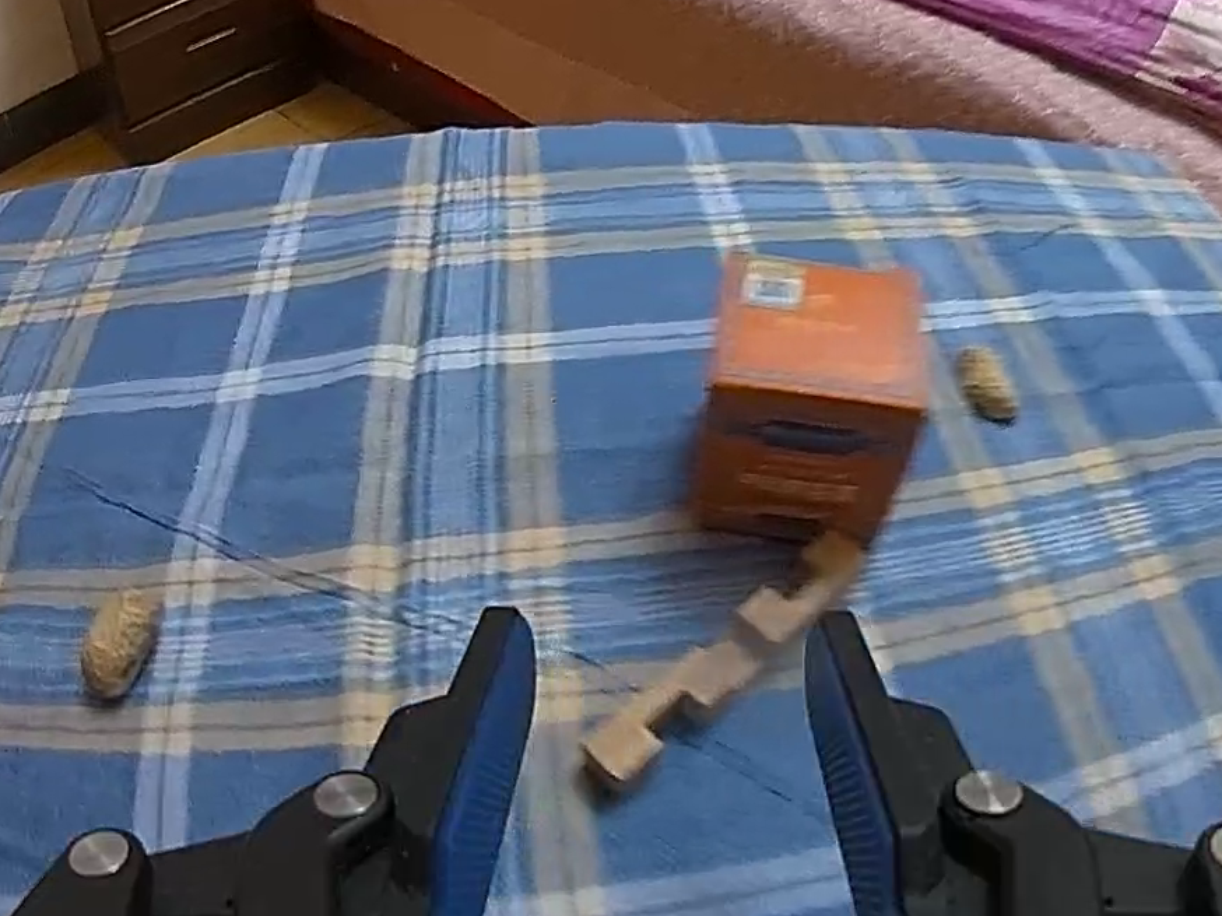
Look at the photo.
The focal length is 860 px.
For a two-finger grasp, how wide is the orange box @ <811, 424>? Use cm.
4.3 centimetres.
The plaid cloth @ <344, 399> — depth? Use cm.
21.9 centimetres.
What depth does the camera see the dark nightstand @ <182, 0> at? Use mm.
1195 millimetres.
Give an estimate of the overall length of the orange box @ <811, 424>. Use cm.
6.1 centimetres.
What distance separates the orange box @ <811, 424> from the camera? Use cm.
17.2 centimetres.
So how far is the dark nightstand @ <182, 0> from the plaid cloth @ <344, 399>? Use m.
1.441 metres.
